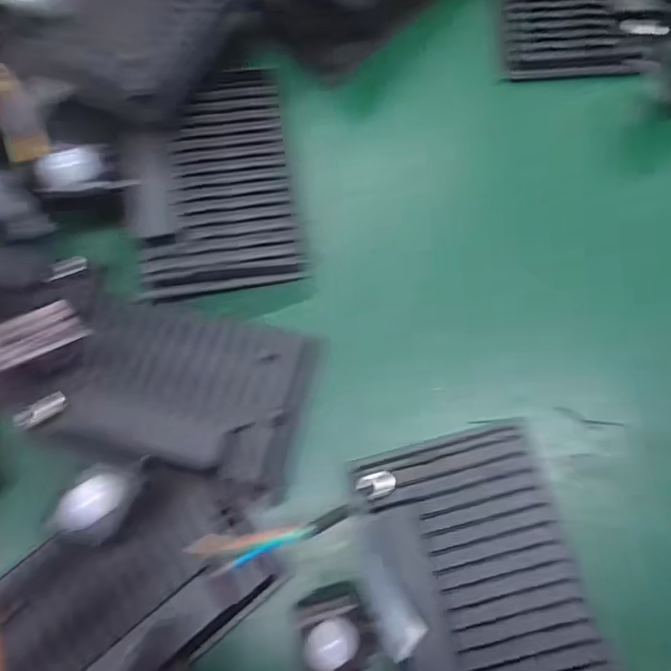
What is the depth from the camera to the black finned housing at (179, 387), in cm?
36.9
